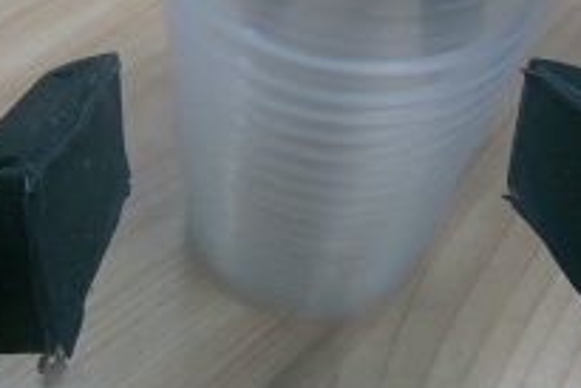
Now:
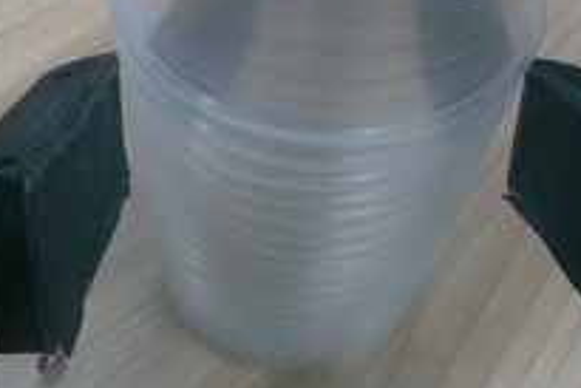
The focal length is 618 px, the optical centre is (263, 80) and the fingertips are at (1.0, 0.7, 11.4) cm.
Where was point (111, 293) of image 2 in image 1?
[138, 246]
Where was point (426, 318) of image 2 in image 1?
[435, 270]
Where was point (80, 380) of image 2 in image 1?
[107, 328]
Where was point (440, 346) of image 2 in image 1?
[448, 296]
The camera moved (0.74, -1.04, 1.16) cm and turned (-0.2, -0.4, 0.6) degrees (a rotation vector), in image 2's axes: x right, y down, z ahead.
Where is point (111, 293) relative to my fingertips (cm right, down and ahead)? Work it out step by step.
In image 1: (138, 246)
Lens distortion: small
Without the rotation = (138, 246) rotated by (0.2, 0.4, -0.6) degrees = (144, 245)
Disparity in y = 245 - 293 = -48 px
Pixels from centre = 245 - 80 = 165 px
Depth = (focal length * move down - pixels from centre * move ahead) / disparity = (618 * (-1.04) - 165 * 1.16) / (-48) = (-642.72 - 191.4) / (-48) = -834.12 / (-48) = 17.4 cm
Right of the camera = (x - centre x) * depth / focal length = (111 - 263) * 17.4 / 618 = -4.3 cm
Down from the camera = (y - centre y) * depth / focal length = (293 - 80) * 17.4 / 618 = 6.0 cm
Offset = (right, down, depth) - fingertips = (-4.3, 6.0, 17.4) - (1.0, 0.7, 11.4) = (-5.3, 5.3, 6.0) cm
Between the fingers? no
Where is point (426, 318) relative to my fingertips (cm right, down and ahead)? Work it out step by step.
In image 1: (435, 270)
Lens distortion: small
Without the rotation = (435, 270) rotated by (0.2, 0.4, -0.6) degrees = (441, 266)
Disparity in y = 266 - 318 = -52 px
Pixels from centre = 266 - 80 = 186 px
Depth = (focal length * move down - pixels from centre * move ahead) / disparity = (618 * (-1.04) - 186 * 1.16) / (-52) = (-642.72 - 215.76) / (-52) = -858.48 / (-52) = 16.5 cm
Right of the camera = (x - centre x) * depth / focal length = (426 - 263) * 16.5 / 618 = 4.4 cm
Down from the camera = (y - centre y) * depth / focal length = (318 - 80) * 16.5 / 618 = 6.4 cm
Offset = (right, down, depth) - fingertips = (4.4, 6.4, 16.5) - (1.0, 0.7, 11.4) = (3.4, 5.7, 5.1) cm
Between the fingers? no
